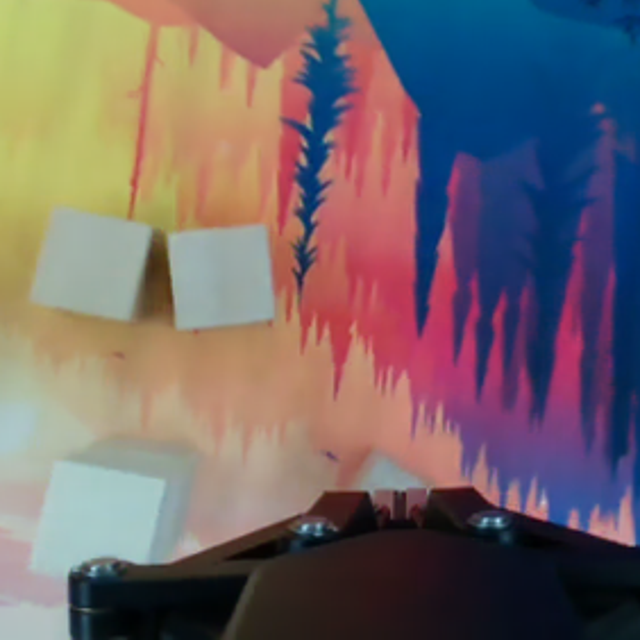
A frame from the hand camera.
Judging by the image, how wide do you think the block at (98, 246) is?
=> 3.1 centimeters.
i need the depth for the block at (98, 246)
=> 31.1 centimeters.
